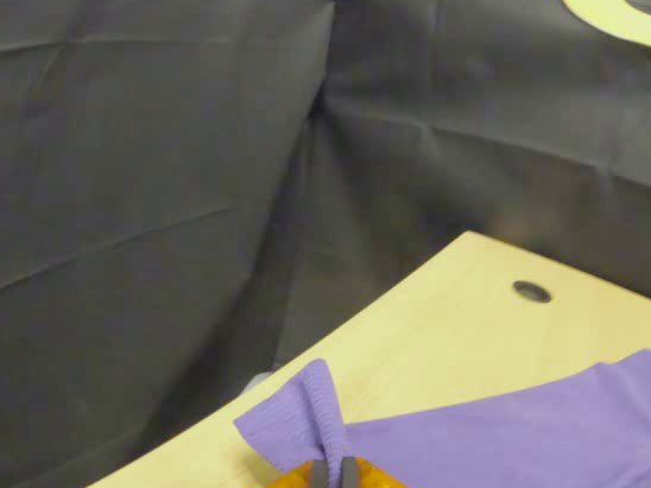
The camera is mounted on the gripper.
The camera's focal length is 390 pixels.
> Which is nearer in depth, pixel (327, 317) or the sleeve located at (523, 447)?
The sleeve located at (523, 447) is closer to the camera.
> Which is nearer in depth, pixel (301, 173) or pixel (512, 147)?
Pixel (512, 147) is closer to the camera.
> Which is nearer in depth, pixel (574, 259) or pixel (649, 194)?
Pixel (649, 194) is closer to the camera.
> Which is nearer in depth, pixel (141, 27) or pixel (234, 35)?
Pixel (141, 27) is closer to the camera.
